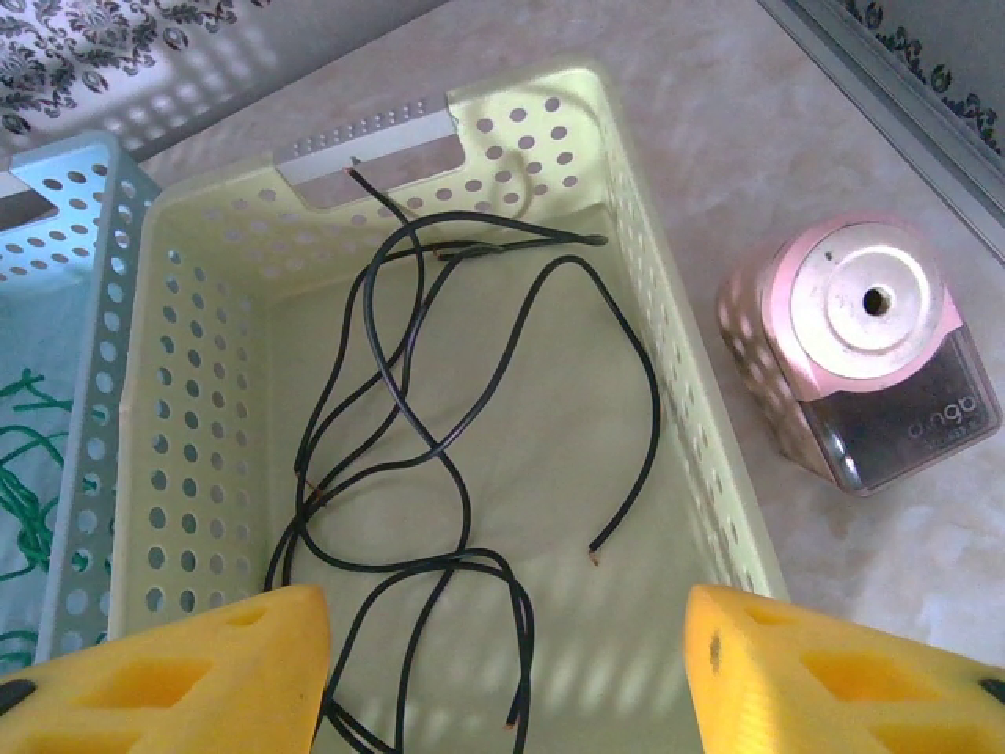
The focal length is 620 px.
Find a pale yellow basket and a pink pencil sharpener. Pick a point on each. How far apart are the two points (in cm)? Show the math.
Pale yellow basket: pixel (248, 267), depth ≈ 31.1 cm
Pink pencil sharpener: pixel (845, 333), depth ≈ 18.4 cm
Offset in the image plane ≈ 23.5 cm
Depth offset = 31.1 - 18.4 = 12.7 cm
Distance = √(offset in the image plane² + depth offset²) = √(23.5² + 12.7²) = 26.7 cm
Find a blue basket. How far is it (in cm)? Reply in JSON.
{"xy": [68, 263], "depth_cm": 35.8}
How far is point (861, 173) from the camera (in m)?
0.289
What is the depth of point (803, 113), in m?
0.308
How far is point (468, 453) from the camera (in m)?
0.282
